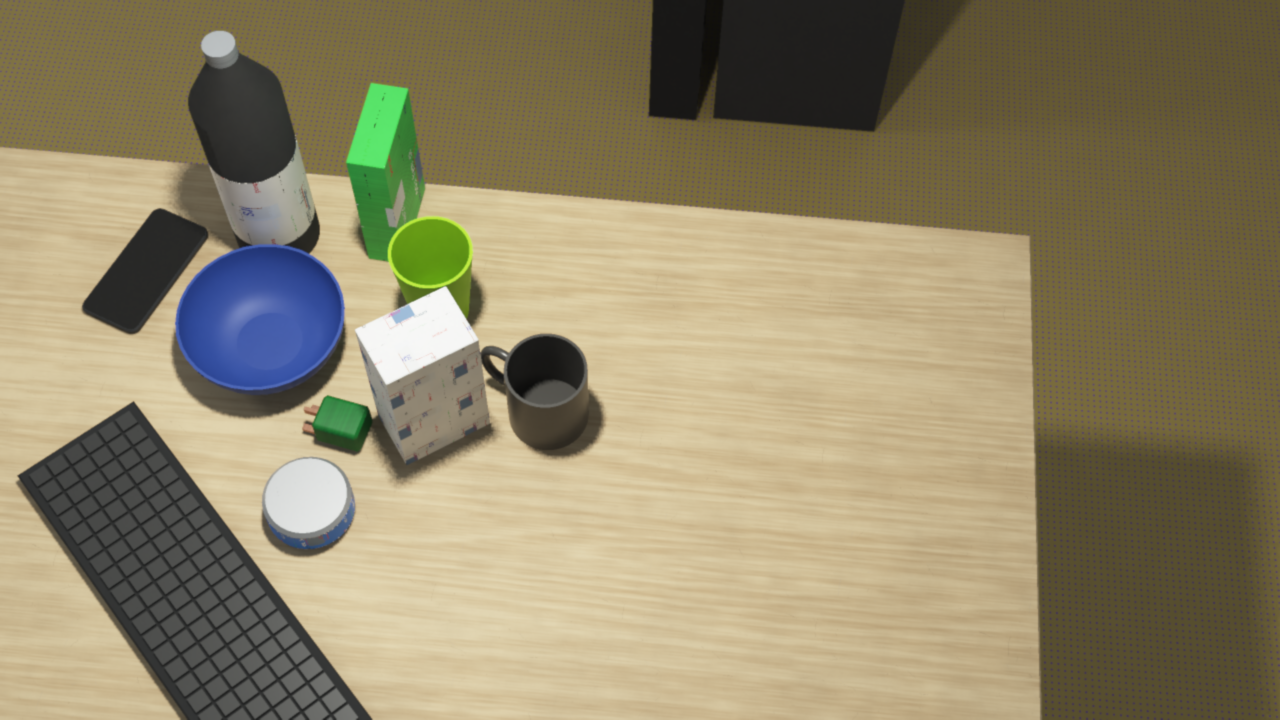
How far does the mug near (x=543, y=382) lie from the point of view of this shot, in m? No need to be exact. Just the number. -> 1.7
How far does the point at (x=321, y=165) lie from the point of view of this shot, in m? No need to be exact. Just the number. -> 2.9
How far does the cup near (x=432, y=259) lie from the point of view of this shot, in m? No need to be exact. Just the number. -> 1.7
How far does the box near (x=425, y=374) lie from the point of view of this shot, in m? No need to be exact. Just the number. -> 1.5
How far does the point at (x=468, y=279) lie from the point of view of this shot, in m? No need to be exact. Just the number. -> 1.6
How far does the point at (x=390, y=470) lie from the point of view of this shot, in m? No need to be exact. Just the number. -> 1.6
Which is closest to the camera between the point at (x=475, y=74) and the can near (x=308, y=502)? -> can near (x=308, y=502)
